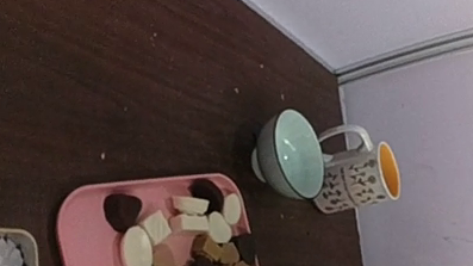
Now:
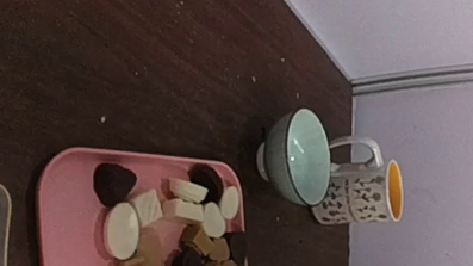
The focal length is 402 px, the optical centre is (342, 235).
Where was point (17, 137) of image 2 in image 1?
[30, 187]
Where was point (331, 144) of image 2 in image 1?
[321, 138]
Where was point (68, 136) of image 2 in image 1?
[75, 177]
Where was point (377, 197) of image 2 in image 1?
[372, 180]
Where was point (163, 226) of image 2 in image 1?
[174, 240]
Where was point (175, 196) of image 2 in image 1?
[180, 212]
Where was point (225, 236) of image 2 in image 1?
[233, 240]
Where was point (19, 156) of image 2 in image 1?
[35, 203]
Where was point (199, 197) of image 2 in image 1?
[202, 209]
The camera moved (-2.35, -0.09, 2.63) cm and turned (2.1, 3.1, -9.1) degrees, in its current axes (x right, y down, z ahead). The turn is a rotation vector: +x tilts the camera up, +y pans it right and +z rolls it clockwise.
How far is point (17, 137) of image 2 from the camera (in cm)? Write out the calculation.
Same point in image 1: (30, 187)
Lens distortion: too large to triangulate
Estimated depth ≈ 18.6 cm
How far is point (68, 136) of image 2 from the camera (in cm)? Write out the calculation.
Same point in image 1: (75, 177)
Lens distortion: too large to triangulate
Estimated depth ≈ 22.4 cm
